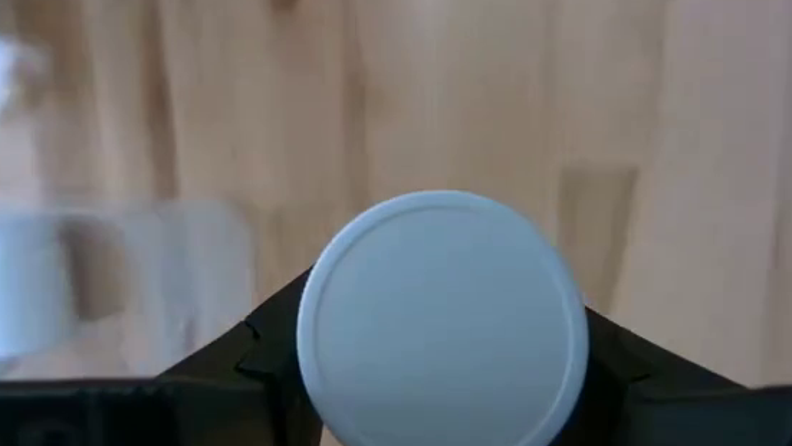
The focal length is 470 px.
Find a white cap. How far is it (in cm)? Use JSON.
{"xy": [443, 334], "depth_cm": 6.6}
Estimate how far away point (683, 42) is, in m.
0.180
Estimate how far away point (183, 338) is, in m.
0.248
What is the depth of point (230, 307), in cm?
23.9
